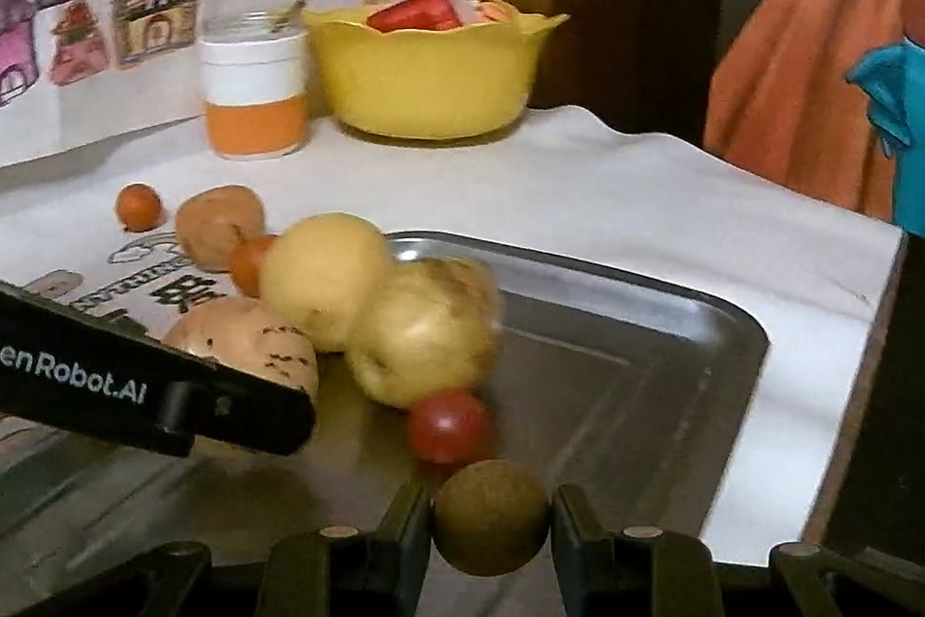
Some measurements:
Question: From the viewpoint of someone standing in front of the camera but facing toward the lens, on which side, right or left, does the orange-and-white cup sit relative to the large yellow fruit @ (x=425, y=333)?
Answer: right

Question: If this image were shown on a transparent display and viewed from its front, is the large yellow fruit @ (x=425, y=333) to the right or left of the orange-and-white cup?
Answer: right

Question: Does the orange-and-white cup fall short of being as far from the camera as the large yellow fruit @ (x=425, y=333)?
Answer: no

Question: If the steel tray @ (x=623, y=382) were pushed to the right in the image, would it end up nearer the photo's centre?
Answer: no

